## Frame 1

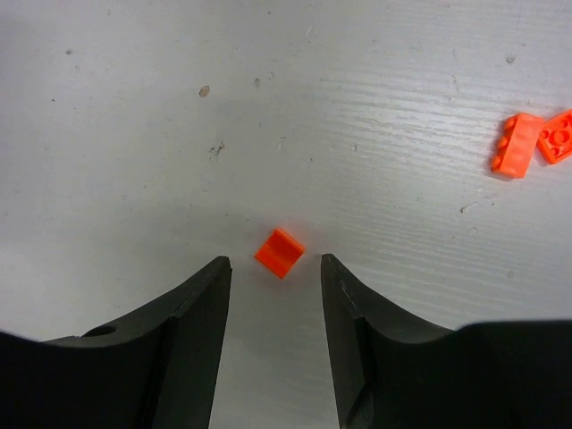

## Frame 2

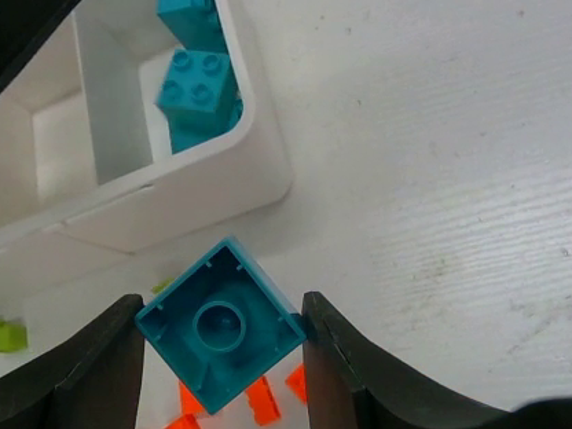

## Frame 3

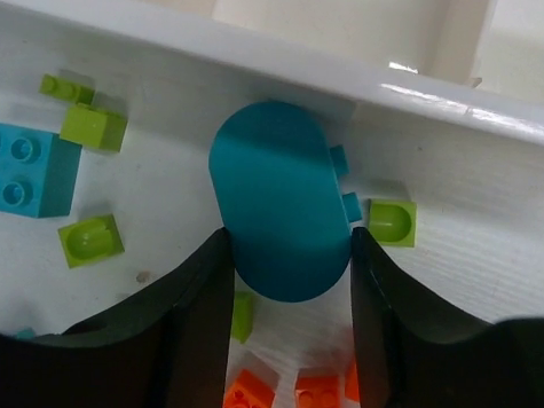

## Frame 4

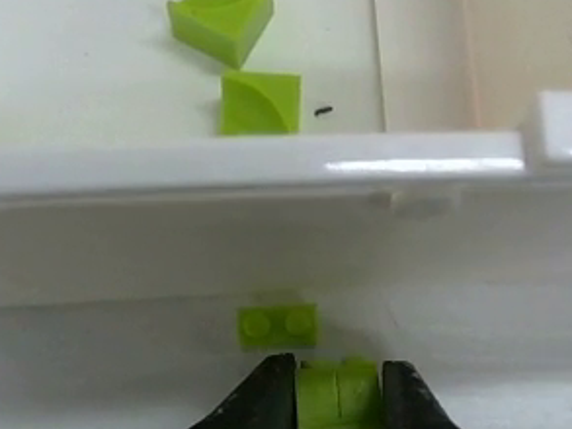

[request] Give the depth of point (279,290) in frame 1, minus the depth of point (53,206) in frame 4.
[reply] 0.081 m
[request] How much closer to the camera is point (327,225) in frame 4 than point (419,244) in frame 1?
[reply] 0.056 m
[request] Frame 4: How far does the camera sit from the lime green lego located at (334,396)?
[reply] 0.143 m
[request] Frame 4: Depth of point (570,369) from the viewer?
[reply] 0.153 m
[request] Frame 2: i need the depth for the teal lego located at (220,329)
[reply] 0.137 m
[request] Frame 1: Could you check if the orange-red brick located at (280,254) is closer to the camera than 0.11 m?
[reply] No
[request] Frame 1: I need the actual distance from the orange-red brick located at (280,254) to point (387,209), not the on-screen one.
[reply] 0.050 m
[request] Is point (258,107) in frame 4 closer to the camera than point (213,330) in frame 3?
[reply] No
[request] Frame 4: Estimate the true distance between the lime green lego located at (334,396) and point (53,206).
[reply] 0.080 m
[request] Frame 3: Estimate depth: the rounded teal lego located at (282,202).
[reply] 0.139 m
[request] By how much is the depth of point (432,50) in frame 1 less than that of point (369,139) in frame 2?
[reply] 0.140 m
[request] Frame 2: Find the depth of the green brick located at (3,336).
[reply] 0.310 m
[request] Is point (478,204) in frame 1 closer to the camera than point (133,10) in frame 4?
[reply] Yes
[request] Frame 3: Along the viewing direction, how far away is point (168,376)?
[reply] 0.072 m
